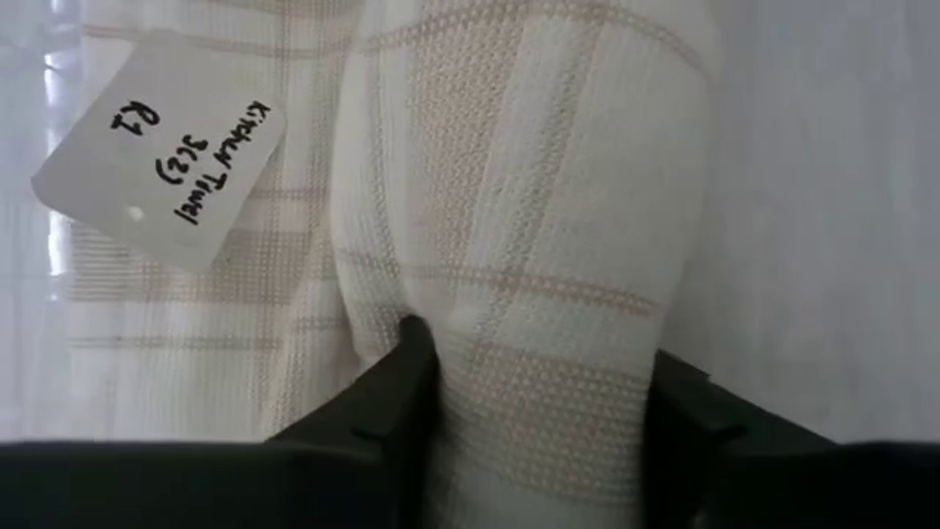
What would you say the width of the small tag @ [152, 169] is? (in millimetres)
Approximately 44 millimetres
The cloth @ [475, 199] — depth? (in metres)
Approximately 0.076 metres
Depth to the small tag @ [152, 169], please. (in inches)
Approximately 4.6 inches
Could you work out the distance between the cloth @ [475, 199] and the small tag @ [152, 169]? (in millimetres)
Approximately 90 millimetres
